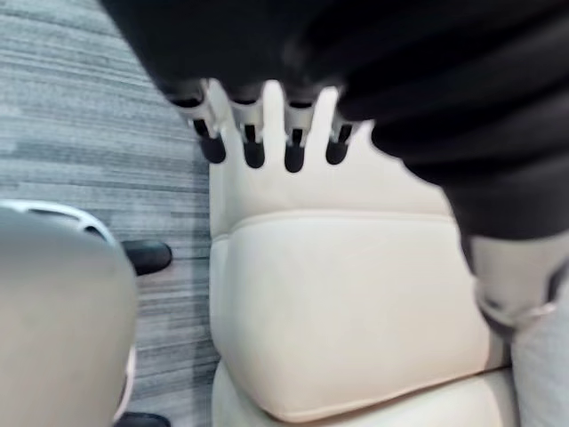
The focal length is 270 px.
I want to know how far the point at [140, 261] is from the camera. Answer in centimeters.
51.3 centimeters
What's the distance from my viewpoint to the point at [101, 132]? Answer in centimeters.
52.9 centimeters
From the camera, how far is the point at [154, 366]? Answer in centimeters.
52.2 centimeters
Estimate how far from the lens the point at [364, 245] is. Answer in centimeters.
27.0 centimeters
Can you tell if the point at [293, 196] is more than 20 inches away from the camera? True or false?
false
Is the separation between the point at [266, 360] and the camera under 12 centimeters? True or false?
false
